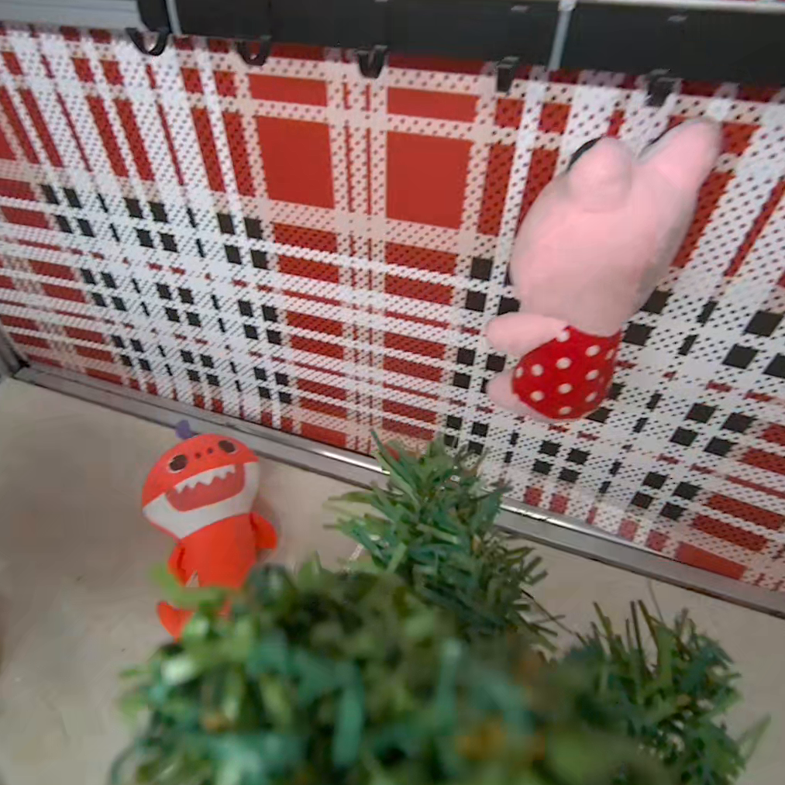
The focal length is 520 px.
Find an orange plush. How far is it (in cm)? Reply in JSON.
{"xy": [202, 481], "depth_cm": 54.1}
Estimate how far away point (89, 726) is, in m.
0.483
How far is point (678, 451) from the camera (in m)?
0.524
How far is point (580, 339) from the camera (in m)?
0.362
